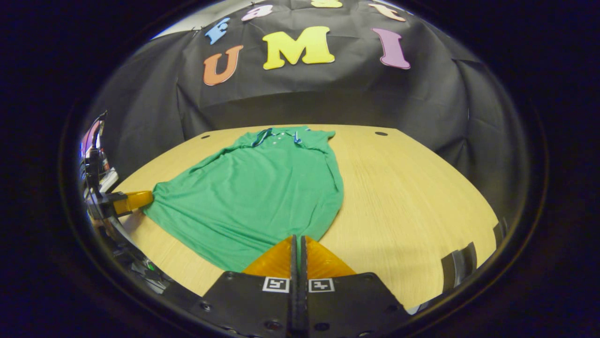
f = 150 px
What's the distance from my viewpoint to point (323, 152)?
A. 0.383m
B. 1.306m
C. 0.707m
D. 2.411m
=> A
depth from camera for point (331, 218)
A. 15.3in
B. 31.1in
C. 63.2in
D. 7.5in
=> D
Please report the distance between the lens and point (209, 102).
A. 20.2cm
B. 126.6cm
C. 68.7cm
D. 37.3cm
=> C
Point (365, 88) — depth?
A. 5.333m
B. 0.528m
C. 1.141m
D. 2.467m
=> B
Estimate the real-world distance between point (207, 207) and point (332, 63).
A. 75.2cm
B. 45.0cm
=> A
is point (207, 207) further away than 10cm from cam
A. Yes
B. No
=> A
